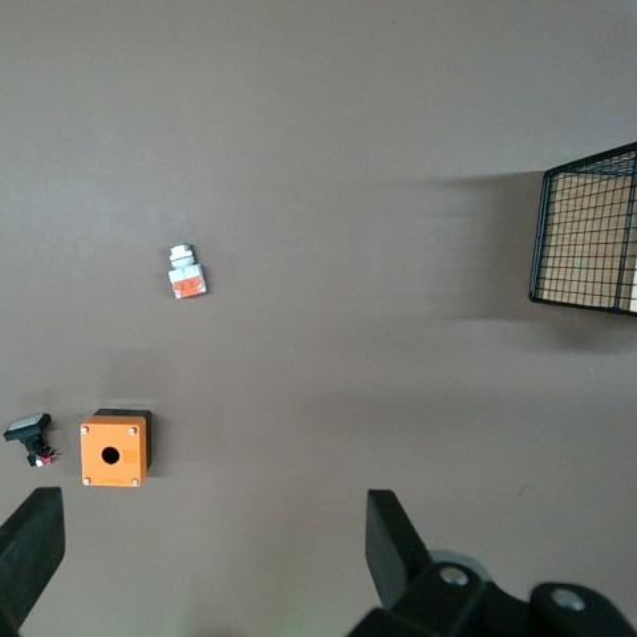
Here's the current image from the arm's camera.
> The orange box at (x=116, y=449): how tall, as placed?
Its top is 60 mm up.
